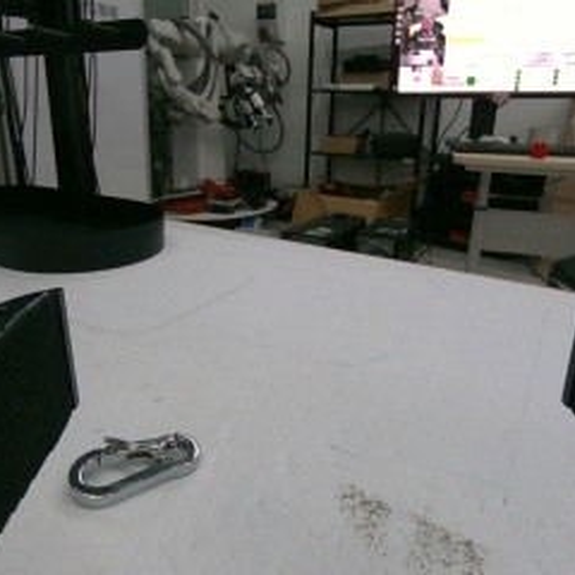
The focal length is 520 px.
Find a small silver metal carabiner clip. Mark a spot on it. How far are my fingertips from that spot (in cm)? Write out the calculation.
Where the fingertips would meet: at (304, 317), depth ~ 11.2 cm
Small silver metal carabiner clip: at (168, 451), depth ~ 20.1 cm
Forward = object depth - fingertip depth = 20.1 - 11.2 = 8.9 cm
Right of the fingertips ~ -4.5 cm
Down from the fingertips ~ 5.7 cm
Total distance = sqrt(forward**2 + right**2 + down**2) = sqrt(8.9**2 + (-4.5)**2 + 5.7**2) = 11.5 cm
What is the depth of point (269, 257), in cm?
46.2
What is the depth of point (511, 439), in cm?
22.0
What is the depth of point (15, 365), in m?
0.08
